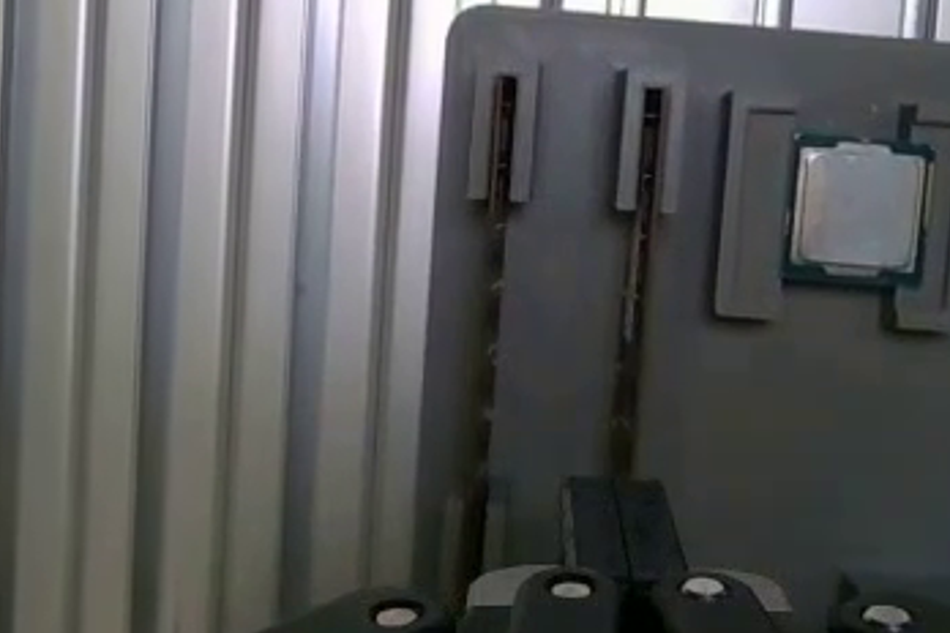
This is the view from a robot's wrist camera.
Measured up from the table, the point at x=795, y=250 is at 0.019 m.
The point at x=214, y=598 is 0.000 m above the table.
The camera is 0.289 m above the table.
